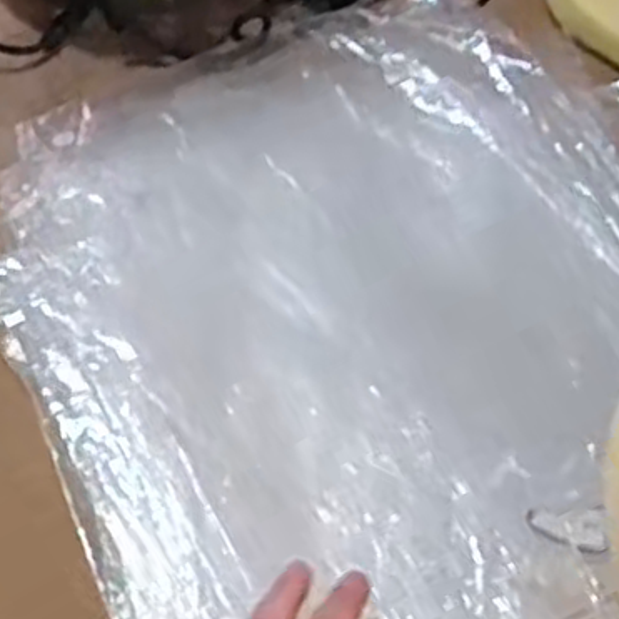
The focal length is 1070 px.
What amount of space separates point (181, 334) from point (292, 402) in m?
0.07

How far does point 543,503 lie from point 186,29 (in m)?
0.38

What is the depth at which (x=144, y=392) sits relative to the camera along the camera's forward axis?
521 mm

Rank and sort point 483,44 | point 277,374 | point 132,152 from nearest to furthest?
point 277,374 → point 132,152 → point 483,44

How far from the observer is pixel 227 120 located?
634mm

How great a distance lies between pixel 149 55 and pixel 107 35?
0.04 meters

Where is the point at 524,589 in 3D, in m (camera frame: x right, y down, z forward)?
(0.101, 0.131, 0.491)

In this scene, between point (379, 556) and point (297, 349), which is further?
point (297, 349)

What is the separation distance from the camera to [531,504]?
517 mm

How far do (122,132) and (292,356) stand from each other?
6.63 inches

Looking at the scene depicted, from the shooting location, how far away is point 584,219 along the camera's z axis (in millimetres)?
621

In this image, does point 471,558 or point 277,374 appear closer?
point 471,558

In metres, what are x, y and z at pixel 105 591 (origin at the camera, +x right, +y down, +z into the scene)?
(-0.095, 0.131, 0.479)

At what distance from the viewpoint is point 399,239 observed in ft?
2.00

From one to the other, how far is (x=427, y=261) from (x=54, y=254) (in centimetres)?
20.4

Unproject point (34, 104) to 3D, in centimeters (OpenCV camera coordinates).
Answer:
(-16.8, -12.3, 66.5)

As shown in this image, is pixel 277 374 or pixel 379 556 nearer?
pixel 379 556

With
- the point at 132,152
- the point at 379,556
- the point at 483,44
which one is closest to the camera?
the point at 379,556

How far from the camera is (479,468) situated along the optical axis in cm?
52.8

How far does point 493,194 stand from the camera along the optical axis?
0.63 m

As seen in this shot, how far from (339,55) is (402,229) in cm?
12.5

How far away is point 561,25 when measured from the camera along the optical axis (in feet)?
2.49

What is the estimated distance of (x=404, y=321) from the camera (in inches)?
22.78
